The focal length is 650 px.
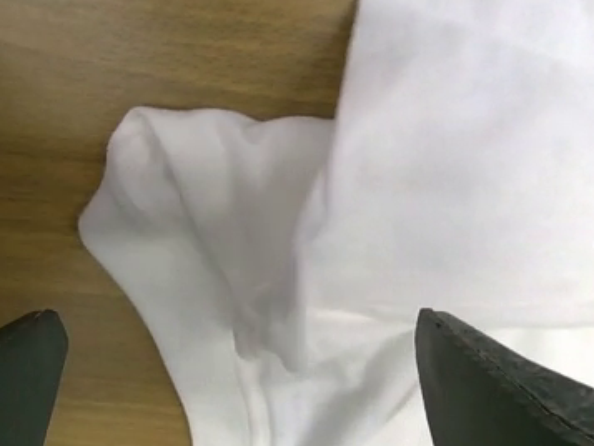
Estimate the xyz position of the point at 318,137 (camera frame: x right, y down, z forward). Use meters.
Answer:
(0.006, -0.025, 0.197)

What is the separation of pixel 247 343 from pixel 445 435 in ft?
0.321

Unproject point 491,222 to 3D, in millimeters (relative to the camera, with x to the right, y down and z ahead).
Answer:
(62, 0, 212)

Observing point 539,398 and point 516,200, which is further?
point 516,200

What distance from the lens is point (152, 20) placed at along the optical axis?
0.596 ft

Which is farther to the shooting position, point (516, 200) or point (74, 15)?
point (516, 200)

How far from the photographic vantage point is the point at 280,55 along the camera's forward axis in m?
0.189

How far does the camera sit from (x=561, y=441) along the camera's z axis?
7.9cm

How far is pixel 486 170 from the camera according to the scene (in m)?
0.207

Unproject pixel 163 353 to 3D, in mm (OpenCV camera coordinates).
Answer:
(-44, 43, 211)

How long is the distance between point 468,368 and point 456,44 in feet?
0.373

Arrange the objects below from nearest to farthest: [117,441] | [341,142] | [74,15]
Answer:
1. [74,15]
2. [341,142]
3. [117,441]

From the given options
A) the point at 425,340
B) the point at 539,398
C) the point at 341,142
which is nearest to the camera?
the point at 539,398

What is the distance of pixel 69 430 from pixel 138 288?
0.195 feet

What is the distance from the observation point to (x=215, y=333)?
0.212m

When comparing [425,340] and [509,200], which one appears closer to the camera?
[425,340]

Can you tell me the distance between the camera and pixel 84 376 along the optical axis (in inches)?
8.32

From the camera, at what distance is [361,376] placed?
224 millimetres

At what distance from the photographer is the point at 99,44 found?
0.182 metres

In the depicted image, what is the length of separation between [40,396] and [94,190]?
0.077 metres

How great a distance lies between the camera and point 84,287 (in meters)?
0.202

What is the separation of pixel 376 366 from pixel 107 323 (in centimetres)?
9.2
